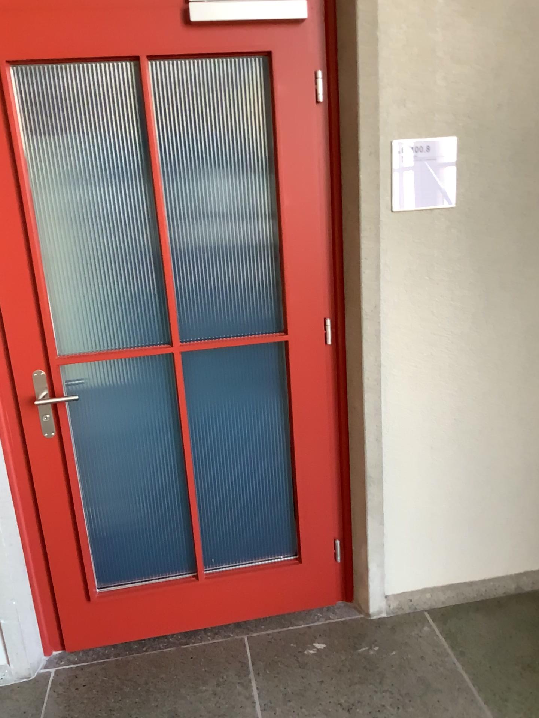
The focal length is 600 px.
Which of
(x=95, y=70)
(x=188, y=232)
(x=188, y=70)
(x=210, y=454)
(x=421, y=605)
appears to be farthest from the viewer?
(x=95, y=70)

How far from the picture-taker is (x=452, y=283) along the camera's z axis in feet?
6.64

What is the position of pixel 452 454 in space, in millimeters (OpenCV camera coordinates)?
(676, 380, 2195)

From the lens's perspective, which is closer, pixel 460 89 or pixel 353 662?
pixel 460 89

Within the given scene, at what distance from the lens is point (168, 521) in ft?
6.93

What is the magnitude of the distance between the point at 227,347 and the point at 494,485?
45.4 inches

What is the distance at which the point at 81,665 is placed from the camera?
2133mm

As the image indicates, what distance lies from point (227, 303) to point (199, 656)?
4.15 feet

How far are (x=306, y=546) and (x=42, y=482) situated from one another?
98 centimetres

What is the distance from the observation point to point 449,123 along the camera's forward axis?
6.18ft

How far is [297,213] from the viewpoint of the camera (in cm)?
194

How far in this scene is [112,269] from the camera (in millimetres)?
2781

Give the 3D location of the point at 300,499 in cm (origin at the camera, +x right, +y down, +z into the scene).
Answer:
(12, 55, 219)

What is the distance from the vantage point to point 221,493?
2125mm

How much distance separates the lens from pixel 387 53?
1.81m

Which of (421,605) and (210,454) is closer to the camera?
(210,454)

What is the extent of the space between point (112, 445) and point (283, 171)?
42.1 inches

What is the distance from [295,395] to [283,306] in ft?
1.05

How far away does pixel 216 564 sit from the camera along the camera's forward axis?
2.21 m

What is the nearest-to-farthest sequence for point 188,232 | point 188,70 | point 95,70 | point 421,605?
point 188,70 → point 188,232 → point 421,605 → point 95,70

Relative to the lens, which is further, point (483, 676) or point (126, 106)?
point (126, 106)

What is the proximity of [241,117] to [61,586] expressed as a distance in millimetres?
1711

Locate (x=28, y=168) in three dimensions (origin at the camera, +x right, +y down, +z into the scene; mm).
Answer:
(-1111, -846, 2758)
